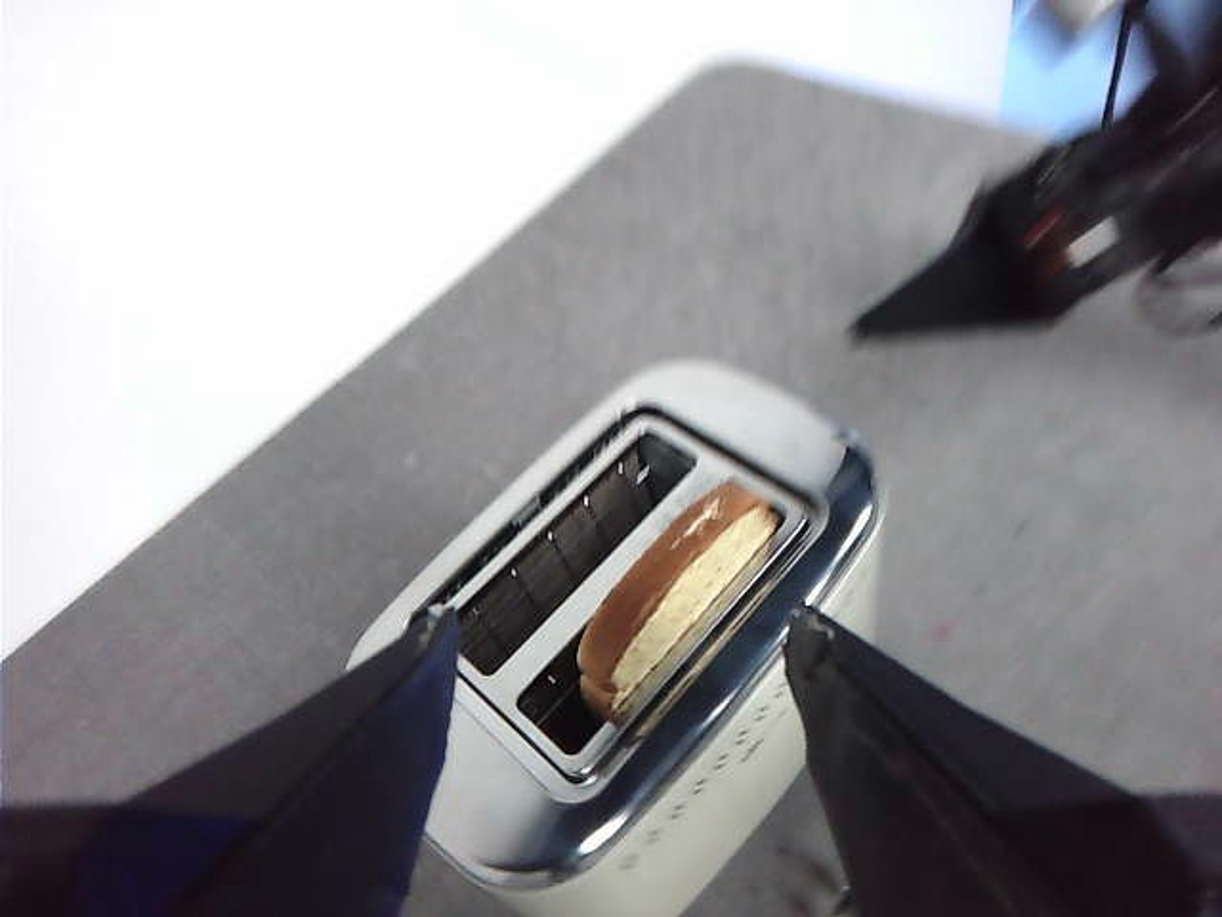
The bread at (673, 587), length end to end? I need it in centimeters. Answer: That's around 11 cm.
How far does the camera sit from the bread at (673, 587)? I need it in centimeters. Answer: 34 cm from the camera.
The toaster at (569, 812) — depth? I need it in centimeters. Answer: The camera is 33 cm from the toaster at (569, 812).
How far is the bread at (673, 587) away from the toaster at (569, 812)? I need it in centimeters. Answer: About 9 cm.
